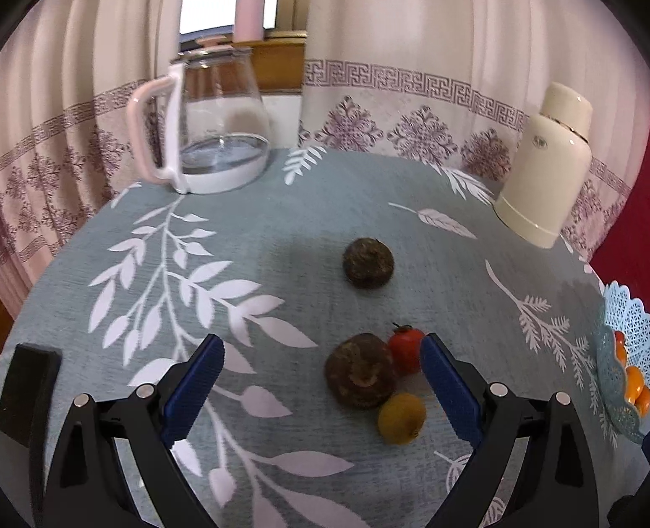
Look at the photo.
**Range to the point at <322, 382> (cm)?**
14.2 centimeters.

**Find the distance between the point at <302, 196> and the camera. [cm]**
Estimated at 29.9 centimeters.

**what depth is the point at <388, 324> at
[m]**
The camera is 0.178 meters from the point at <388, 324>.

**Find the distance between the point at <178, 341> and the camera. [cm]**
The point at <178, 341> sits about 14.9 centimeters away.

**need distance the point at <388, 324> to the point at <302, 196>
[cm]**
18.8 centimeters or so.

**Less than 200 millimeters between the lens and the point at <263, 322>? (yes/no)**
yes

